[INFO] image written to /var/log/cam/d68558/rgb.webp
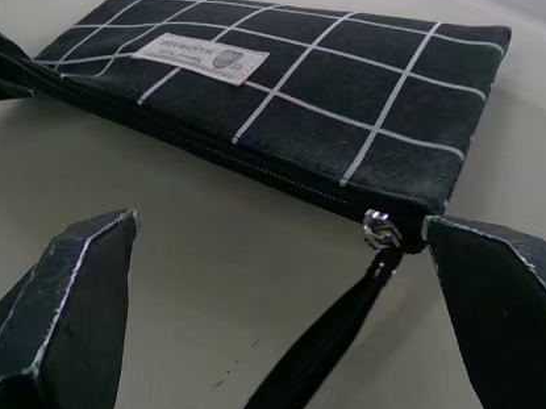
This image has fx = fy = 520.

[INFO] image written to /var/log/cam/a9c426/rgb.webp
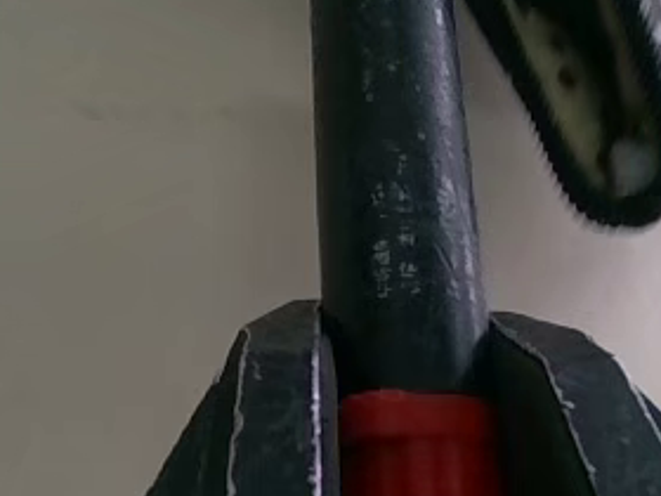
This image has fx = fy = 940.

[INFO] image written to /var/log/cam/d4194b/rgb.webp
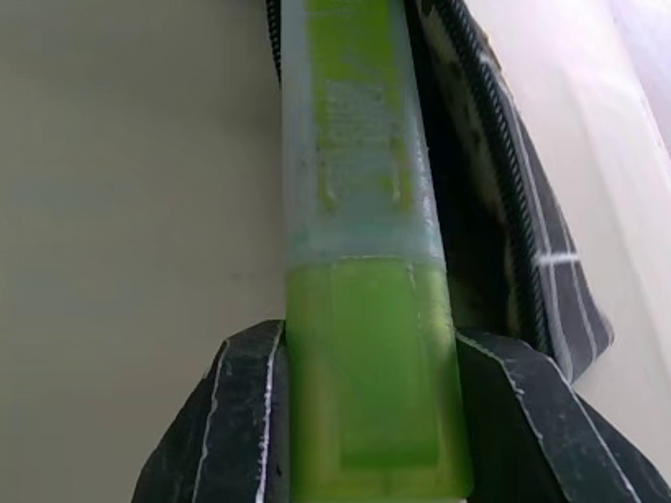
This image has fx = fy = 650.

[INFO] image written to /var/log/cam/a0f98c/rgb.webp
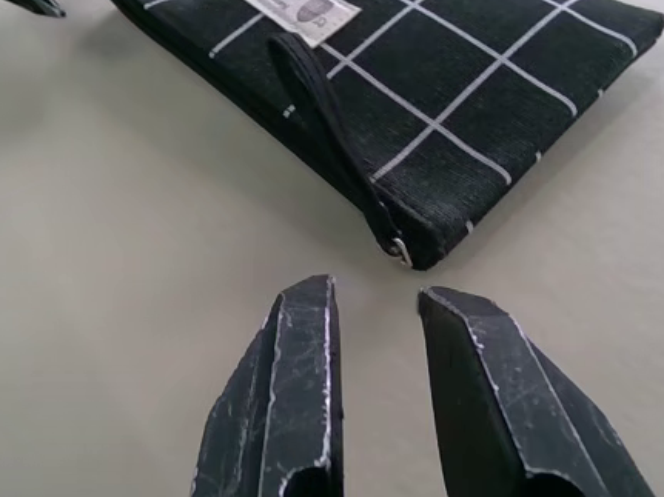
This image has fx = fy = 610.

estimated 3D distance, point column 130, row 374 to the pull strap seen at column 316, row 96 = 4.1 in
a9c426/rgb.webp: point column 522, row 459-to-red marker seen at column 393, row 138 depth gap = 0.9 in
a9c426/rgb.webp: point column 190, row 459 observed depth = 2.7 in
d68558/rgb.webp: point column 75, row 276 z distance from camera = 2.7 in
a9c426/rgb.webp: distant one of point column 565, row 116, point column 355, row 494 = point column 565, row 116
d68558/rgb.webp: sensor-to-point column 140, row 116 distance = 7.8 in
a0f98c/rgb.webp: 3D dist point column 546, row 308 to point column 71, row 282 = 6.2 in
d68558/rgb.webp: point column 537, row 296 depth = 2.8 in
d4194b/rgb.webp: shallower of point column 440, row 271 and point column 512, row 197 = point column 440, row 271
